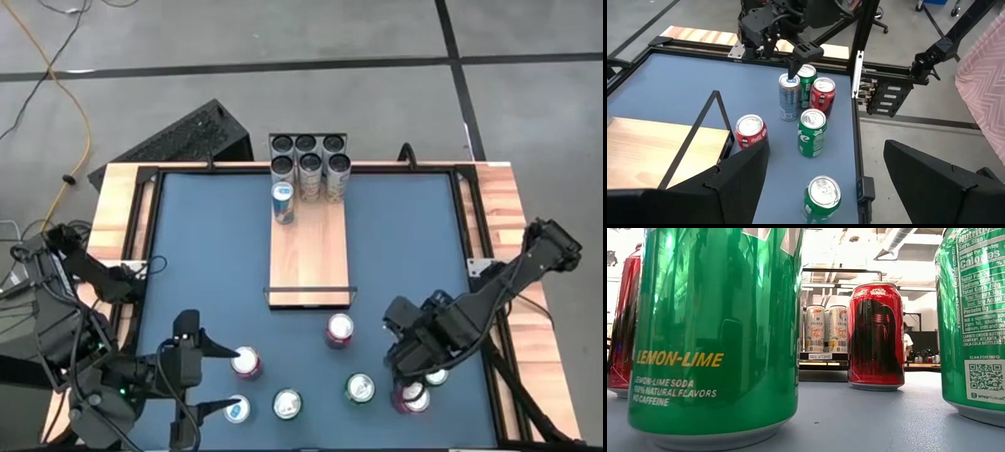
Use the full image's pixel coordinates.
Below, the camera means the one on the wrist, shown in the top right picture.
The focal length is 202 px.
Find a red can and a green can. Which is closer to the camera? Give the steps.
Red can: pixel (751, 132), depth ~ 40.4 cm
Green can: pixel (807, 79), depth ~ 52.7 cm
Compare the depths: 40.4 < 52.7
Closer to the camera: red can
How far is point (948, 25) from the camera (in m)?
2.904
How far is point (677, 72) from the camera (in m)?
0.682
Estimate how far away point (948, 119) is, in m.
1.675
